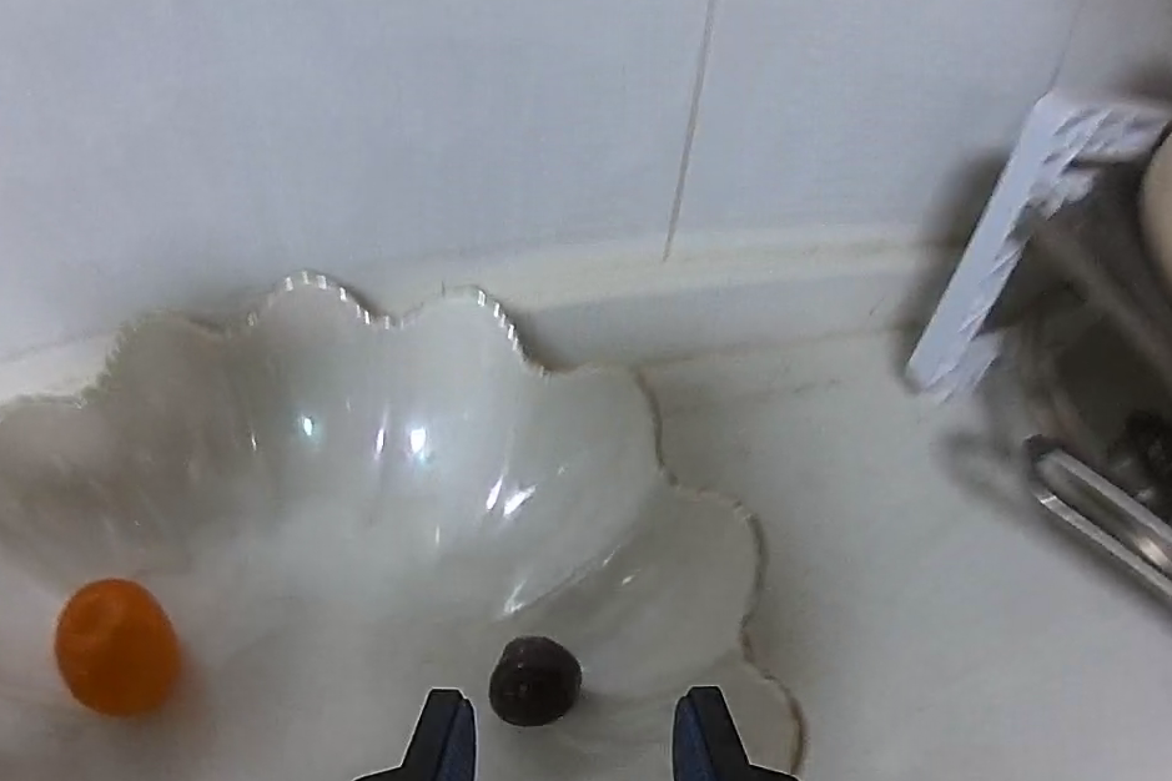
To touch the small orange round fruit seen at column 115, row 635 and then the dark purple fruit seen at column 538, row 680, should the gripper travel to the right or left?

right

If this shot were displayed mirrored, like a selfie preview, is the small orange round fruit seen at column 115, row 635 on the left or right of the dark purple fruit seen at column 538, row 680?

right

